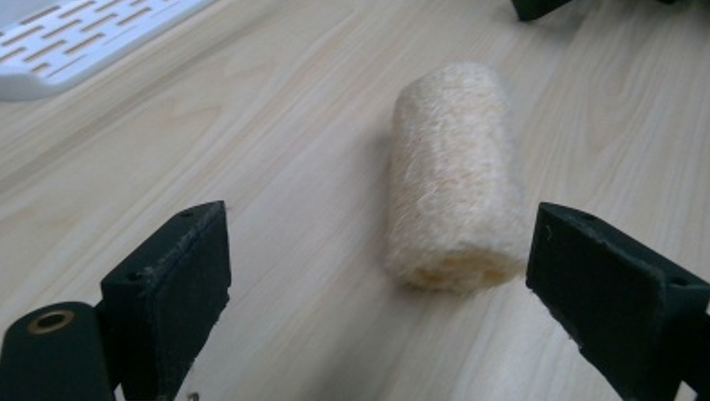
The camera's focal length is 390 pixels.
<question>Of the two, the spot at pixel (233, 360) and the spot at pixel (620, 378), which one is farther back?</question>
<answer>The spot at pixel (233, 360).</answer>
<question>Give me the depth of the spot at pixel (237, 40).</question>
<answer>21.8cm.</answer>
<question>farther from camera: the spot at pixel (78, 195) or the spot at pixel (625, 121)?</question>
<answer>The spot at pixel (625, 121).</answer>
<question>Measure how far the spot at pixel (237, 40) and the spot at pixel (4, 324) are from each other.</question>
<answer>16.8cm.</answer>
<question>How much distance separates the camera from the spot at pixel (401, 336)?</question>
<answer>14.5cm.</answer>
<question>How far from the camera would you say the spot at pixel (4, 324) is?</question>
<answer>13.0cm.</answer>
